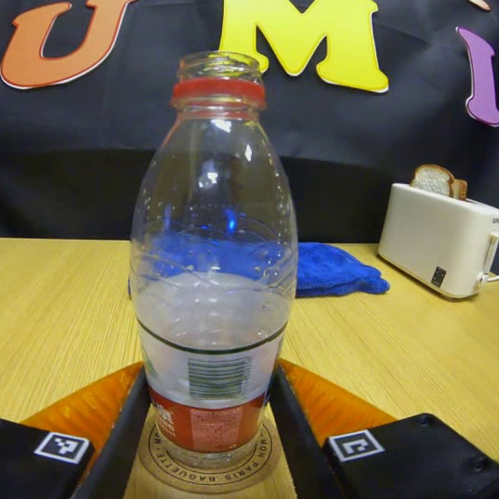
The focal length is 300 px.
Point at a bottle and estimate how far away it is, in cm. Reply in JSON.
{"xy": [213, 250], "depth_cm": 8.4}
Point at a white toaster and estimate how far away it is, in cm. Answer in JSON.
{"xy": [440, 234], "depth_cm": 31.6}
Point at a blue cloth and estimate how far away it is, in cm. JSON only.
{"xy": [333, 276], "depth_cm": 33.9}
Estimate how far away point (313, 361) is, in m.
0.23
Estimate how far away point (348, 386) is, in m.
0.20
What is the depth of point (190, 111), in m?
0.09
